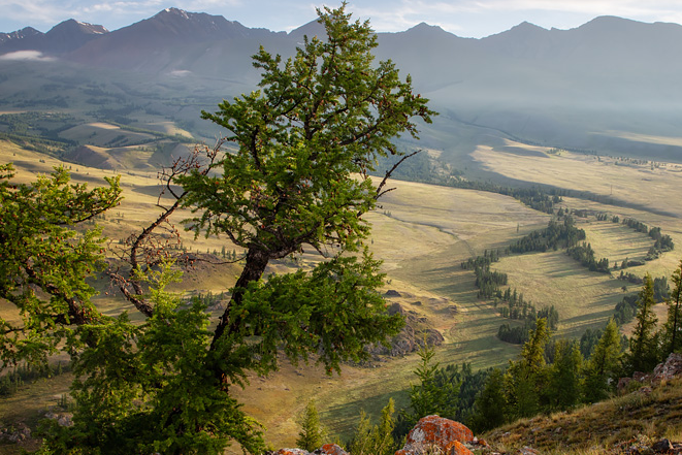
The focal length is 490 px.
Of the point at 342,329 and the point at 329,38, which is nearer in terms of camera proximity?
the point at 342,329

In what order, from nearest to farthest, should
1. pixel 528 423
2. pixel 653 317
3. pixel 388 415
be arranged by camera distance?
pixel 528 423, pixel 653 317, pixel 388 415

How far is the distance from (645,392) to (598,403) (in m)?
2.51

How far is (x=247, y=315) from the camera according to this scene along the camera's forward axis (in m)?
14.0

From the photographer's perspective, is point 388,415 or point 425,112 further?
point 388,415

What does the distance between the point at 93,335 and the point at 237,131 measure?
24.0 feet

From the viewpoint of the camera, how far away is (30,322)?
13837mm

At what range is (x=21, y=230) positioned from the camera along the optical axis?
14.2 m

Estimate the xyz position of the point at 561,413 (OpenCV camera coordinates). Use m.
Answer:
(11.25, 9.45, 24.15)

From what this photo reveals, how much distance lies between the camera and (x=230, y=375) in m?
15.2

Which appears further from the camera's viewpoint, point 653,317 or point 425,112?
point 653,317

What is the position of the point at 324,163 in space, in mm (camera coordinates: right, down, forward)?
(-449, -1845, 14472)

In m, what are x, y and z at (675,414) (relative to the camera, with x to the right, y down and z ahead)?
(13.01, 7.26, 18.15)

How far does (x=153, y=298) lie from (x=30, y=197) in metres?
4.67

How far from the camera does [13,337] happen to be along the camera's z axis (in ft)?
47.8

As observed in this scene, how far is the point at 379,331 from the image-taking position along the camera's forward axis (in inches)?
542

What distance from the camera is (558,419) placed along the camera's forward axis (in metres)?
22.7

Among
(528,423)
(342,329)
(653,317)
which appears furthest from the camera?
(653,317)

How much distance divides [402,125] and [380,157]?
2118 mm

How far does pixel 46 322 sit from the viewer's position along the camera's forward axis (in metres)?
14.3

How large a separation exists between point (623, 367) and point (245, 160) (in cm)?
4611

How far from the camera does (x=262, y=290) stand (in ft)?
45.3

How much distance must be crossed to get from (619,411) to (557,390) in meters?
24.7
